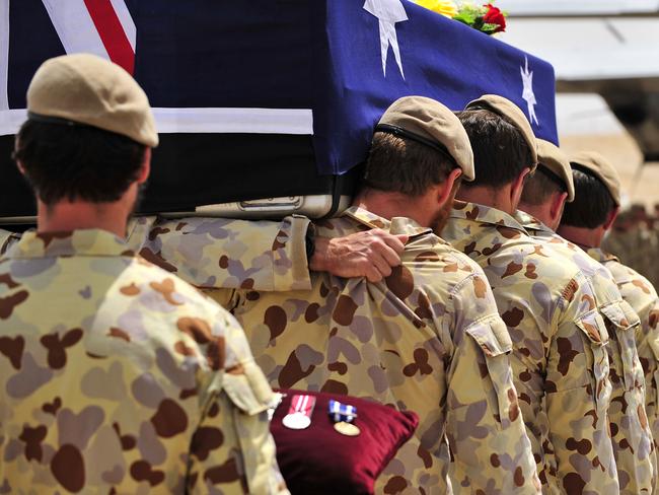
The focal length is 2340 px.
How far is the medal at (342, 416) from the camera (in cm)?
446.9
